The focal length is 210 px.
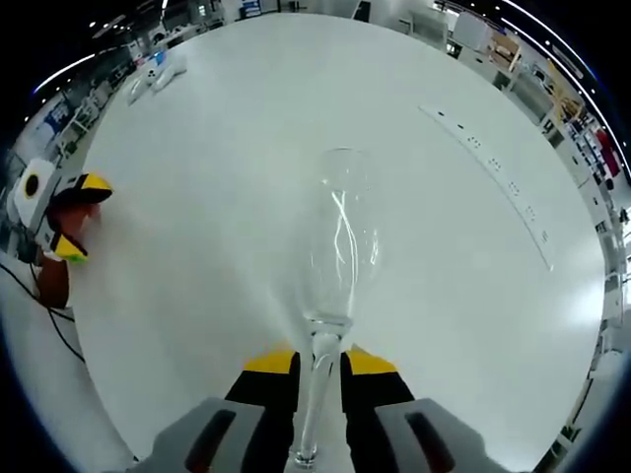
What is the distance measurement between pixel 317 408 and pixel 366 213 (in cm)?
15.1

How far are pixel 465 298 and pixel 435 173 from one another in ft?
0.410

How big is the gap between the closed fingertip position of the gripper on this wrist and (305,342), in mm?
21

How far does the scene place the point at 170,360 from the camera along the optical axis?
12.3 centimetres

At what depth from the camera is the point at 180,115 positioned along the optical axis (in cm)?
21.7

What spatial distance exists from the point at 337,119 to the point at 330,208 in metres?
0.120

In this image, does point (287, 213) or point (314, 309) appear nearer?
point (314, 309)

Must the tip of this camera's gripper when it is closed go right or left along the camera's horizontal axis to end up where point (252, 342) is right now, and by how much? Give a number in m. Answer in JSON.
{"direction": "left", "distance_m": 0.057}

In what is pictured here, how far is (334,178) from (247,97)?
0.639 ft

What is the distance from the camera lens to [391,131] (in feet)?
0.646

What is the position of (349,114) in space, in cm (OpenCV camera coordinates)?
(3.7, -15.9, 20.4)

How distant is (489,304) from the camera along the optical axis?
0.454 ft

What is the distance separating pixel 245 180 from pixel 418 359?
206mm

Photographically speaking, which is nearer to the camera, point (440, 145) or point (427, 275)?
point (427, 275)

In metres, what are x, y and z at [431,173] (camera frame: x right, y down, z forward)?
(0.115, -0.078, 0.179)

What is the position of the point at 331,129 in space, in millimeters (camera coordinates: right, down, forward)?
(15, -129, 195)

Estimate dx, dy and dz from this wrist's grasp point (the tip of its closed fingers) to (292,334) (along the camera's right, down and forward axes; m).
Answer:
(-0.029, 0.002, 0.007)

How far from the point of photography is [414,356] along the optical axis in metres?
0.129

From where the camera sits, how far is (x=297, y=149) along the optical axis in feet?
0.605

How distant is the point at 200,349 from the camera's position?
128mm

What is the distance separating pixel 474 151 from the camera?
0.198m

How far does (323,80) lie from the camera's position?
23.5 centimetres

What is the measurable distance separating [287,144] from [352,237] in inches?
4.55

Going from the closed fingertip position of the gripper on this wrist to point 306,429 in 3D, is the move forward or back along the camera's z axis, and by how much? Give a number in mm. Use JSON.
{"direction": "back", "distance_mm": 18}

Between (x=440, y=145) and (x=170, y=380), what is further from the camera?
(x=440, y=145)
